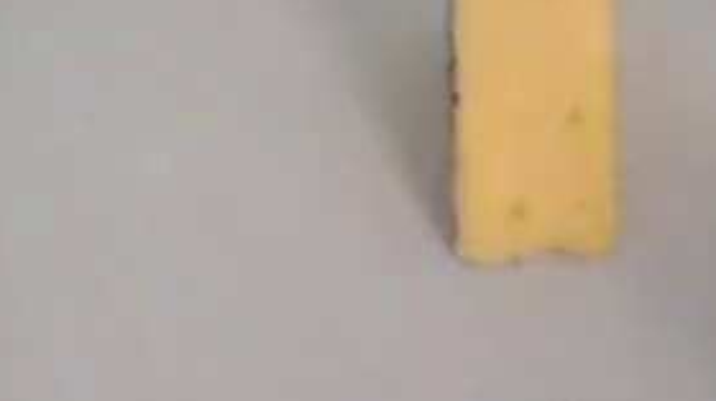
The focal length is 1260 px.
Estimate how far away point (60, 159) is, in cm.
34.3
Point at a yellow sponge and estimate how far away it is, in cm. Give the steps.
Pixel: (533, 90)
Endpoints: (452, 86), (615, 84)
Size in pixels = sqrt((615 - 452)^2 + (86 - 84)^2) = 163 px
Actual size ≈ 3.3 cm
Distance = focal length * actual size / size in pixels = 1260 * 3.3 / 163 = 25.5 cm
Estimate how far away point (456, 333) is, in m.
0.282
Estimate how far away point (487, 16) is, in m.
0.262
